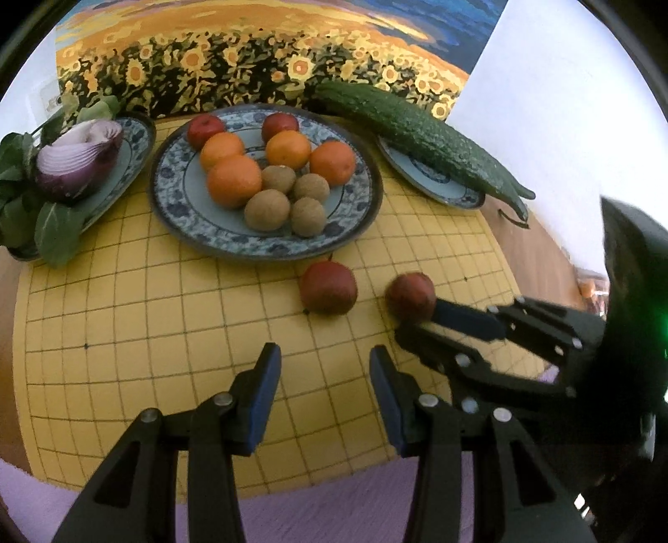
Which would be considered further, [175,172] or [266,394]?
[175,172]

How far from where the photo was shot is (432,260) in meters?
0.19

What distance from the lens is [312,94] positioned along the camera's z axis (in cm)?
22.5

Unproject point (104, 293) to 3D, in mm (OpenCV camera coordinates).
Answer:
(-137, 5, 117)

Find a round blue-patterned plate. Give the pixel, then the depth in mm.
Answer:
(355, 217), 169 mm

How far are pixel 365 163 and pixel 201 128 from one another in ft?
0.44

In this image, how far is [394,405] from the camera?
76mm

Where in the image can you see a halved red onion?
[79, 161]

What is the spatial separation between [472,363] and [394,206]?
0.15 meters

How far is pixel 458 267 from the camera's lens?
0.20 metres

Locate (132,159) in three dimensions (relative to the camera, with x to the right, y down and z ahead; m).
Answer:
(-0.158, -0.104, 0.150)

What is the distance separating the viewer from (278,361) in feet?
0.37

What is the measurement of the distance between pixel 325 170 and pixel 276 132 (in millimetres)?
55

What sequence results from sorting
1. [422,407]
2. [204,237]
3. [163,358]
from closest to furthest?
1. [422,407]
2. [163,358]
3. [204,237]

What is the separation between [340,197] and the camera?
18.3cm

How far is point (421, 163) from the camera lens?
24.4 centimetres

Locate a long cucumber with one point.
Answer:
[422,134]

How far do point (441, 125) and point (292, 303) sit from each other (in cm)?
24.0

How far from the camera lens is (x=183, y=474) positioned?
92 millimetres

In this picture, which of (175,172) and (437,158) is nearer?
(175,172)
